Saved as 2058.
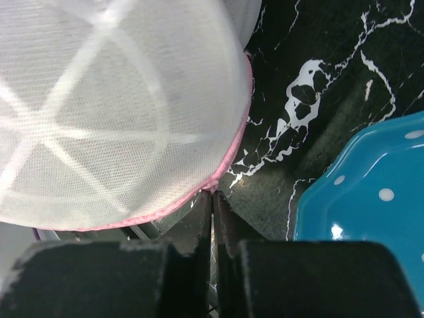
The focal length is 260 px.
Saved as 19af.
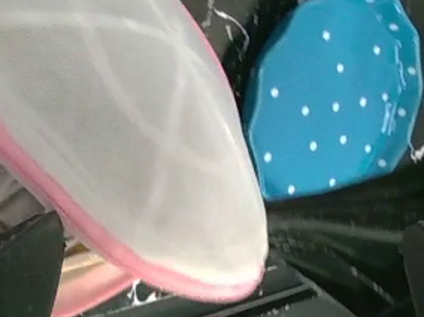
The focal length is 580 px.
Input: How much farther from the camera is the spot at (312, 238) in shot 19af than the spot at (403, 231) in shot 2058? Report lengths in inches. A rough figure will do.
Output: 5 inches
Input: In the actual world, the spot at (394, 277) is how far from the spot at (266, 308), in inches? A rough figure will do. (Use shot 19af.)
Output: 11 inches
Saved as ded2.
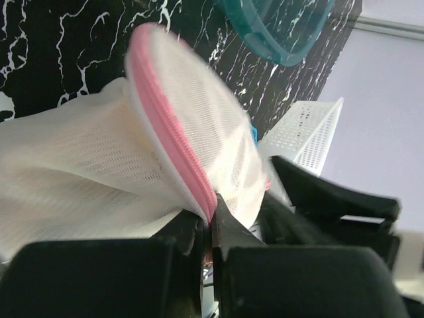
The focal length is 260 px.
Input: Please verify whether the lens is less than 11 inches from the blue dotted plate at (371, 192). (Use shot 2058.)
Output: yep
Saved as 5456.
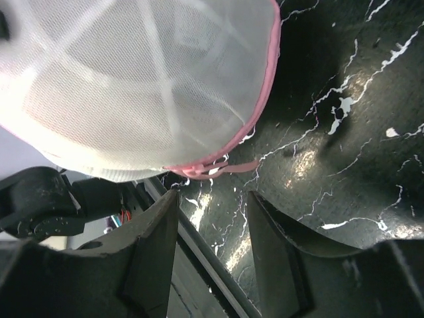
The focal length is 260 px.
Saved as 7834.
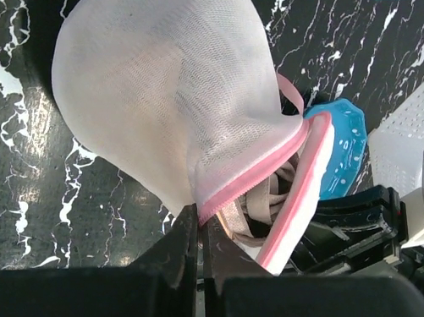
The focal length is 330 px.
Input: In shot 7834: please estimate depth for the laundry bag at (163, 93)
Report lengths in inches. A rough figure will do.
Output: 6 inches
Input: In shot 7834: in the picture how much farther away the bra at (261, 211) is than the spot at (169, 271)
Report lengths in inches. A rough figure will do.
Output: 4 inches
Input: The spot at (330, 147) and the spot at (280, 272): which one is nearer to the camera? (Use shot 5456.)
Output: the spot at (280, 272)
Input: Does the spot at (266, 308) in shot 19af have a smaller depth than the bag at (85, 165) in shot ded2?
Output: nope
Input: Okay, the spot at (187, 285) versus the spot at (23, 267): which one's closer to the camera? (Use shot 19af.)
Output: the spot at (23, 267)
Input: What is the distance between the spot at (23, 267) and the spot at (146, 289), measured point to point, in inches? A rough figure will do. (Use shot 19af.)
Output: 13 inches
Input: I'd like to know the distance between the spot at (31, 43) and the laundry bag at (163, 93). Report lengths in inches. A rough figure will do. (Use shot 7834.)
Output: 5 inches
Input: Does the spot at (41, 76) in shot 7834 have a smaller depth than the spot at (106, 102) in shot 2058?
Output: nope
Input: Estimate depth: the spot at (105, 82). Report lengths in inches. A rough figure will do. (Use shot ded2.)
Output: 10 inches
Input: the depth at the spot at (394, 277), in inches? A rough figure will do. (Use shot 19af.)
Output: 10 inches
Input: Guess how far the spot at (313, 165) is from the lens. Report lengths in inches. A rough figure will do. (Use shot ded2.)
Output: 32 inches
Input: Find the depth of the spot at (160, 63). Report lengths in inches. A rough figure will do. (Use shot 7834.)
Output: 6 inches
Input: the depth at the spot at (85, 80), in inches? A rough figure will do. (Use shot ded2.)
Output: 9 inches
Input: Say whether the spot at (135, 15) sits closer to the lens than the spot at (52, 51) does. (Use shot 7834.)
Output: yep
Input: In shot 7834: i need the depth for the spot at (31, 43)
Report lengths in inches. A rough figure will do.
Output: 8 inches
